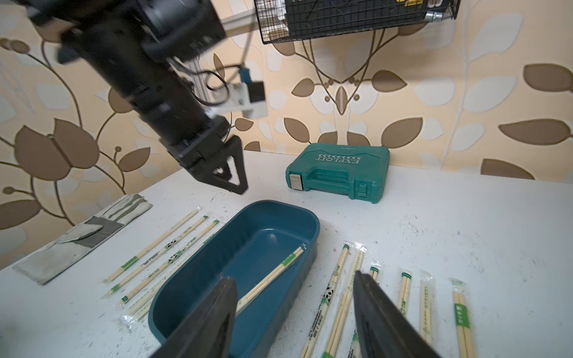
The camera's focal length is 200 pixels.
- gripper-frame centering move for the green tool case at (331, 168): right by 9.9 cm; down by 12.3 cm
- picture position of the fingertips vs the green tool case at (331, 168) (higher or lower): lower
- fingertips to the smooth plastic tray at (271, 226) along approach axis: 27.0 cm
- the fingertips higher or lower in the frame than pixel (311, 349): higher
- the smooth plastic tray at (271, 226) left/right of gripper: left
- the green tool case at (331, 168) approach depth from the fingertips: 40.0 cm
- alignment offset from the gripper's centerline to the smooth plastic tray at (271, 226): left by 4.3 cm; down by 19.0 cm
